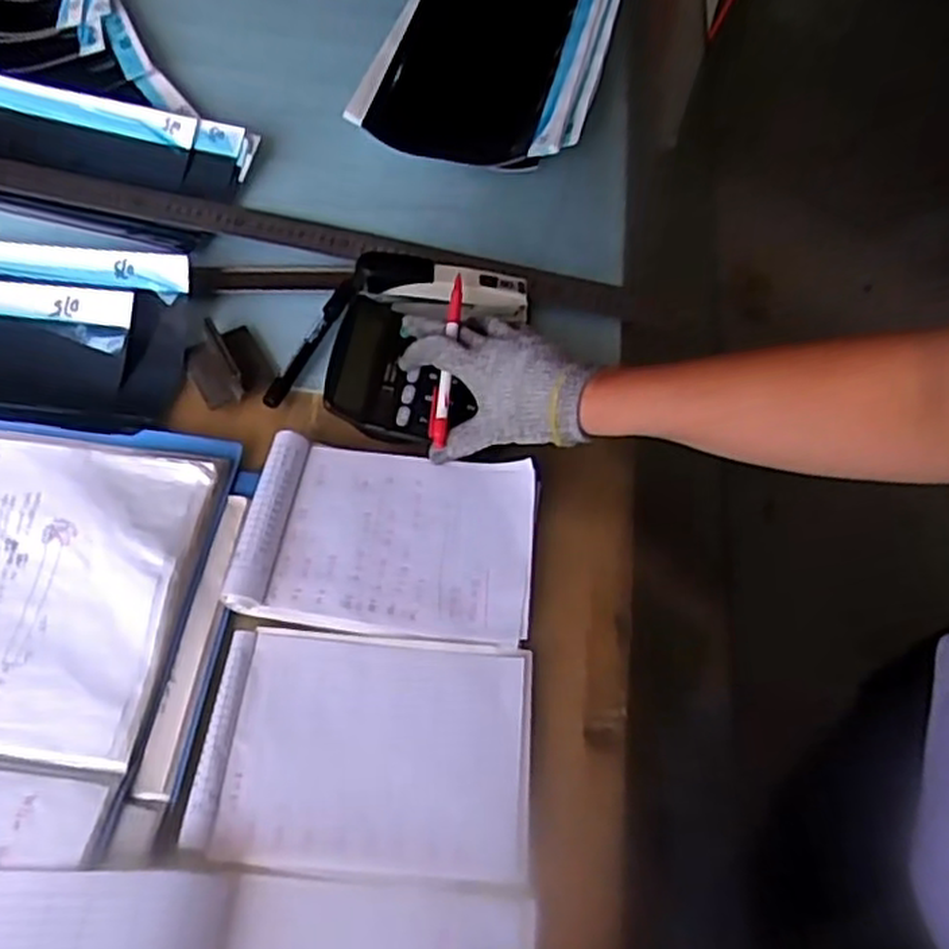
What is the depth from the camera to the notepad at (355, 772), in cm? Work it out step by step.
Edge pixels: (199, 758), (530, 756)
Actual span parallel to the image plane ≈ 20.6 cm
Apparent span = sqrt((530 - 199)^2 + (758 - 756)^2) = 331 px
Focal length ≈ 820 px
Distance = focal length * actual span / apparent span = 820 * 20.6 / 331 = 51.0 cm
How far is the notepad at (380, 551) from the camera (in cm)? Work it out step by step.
Edge pixels: (243, 522), (533, 557)
Actual span parallel to the image plane ≈ 20.9 cm
Apparent span = sqrt((533 - 243)^2 + (557 - 522)^2) = 292 px
Distance = focal length * actual span / apparent span = 820 * 20.9 / 292 = 58.7 cm
